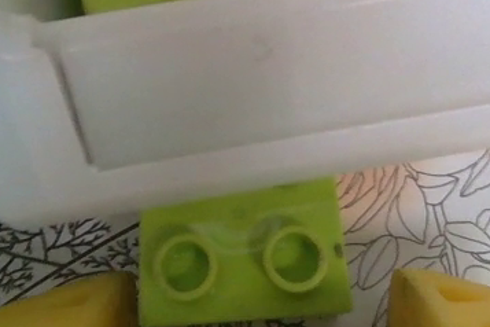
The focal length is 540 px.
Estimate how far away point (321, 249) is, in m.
0.079
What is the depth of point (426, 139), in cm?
7.6
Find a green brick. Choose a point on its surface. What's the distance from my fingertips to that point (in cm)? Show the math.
Where the fingertips would meet: at (266, 294), depth ≈ 9.4 cm
Green brick: at (255, 254), depth ≈ 8.0 cm
Forward = object depth - fingertip depth = 8.0 - 9.4 = -1.4 cm
Right of the fingertips ≈ -0.2 cm
Down from the fingertips ≈ -1.1 cm
Total distance = √(forward² + right² + down²) = √((-1.4)² + (-0.2)² + (-1.1)²) = 1.8 cm
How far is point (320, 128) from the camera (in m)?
0.073
